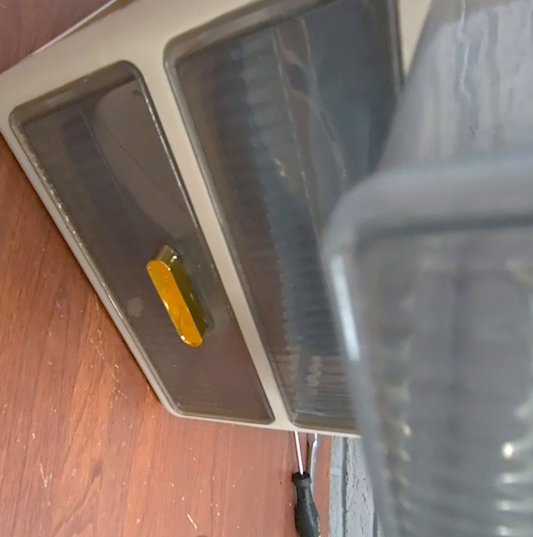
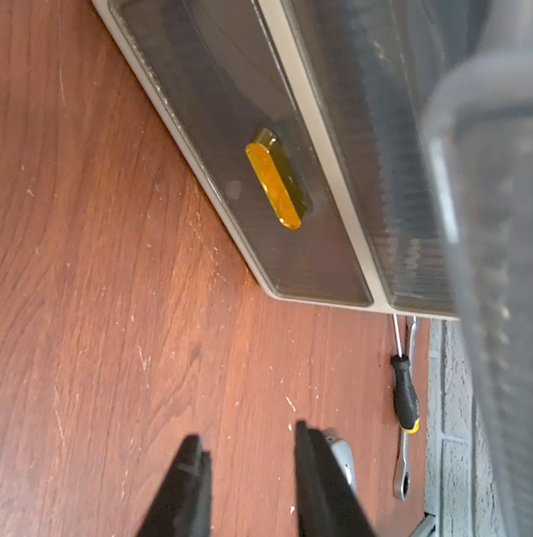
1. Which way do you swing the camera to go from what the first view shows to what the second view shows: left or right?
Left.
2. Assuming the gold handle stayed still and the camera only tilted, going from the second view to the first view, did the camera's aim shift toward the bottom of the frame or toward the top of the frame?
Toward the top of the frame.
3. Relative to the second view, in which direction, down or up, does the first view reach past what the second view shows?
Up.
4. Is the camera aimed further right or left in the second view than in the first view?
Left.
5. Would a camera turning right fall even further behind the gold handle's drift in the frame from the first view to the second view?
No.
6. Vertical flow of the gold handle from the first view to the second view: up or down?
Up.
